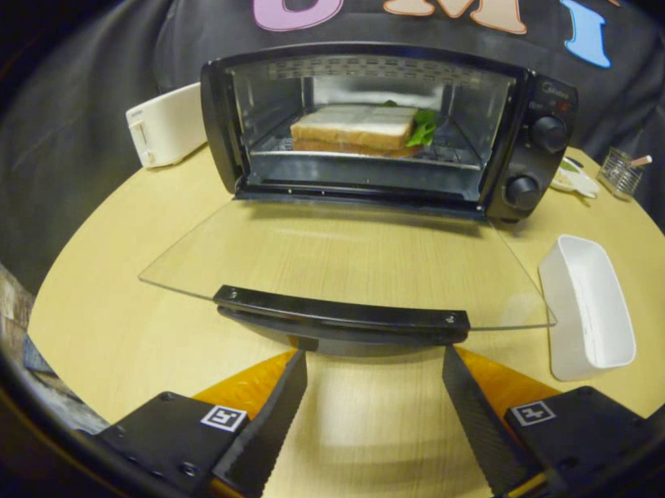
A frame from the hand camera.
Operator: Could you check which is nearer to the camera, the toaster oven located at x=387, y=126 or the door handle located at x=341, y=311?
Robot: the door handle
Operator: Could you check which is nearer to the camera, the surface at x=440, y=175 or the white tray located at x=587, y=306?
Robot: the white tray located at x=587, y=306
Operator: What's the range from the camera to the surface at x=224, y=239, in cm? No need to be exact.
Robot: 27 cm
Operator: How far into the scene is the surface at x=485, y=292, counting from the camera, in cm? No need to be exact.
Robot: 21 cm
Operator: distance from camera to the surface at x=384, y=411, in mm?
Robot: 149 mm
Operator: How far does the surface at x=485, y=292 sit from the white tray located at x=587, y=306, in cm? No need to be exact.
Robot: 13 cm
